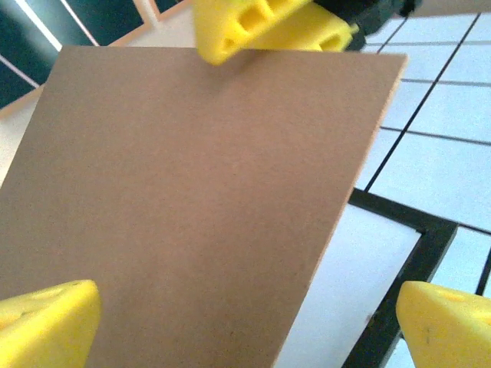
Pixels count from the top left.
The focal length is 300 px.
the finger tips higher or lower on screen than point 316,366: higher
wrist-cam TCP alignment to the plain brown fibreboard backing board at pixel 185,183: left: 0.031 m, up: 0.006 m
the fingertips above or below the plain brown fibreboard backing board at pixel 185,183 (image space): below
